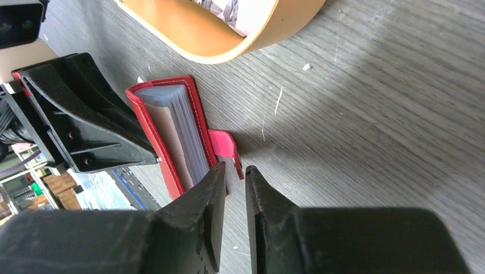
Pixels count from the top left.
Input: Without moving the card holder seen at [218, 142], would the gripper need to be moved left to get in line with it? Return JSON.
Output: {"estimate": true}
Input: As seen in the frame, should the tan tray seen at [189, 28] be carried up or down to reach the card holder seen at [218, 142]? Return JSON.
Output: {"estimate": "down"}
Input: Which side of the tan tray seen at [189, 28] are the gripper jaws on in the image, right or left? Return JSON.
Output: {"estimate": "right"}
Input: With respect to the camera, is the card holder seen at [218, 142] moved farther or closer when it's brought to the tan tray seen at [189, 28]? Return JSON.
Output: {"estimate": "closer"}
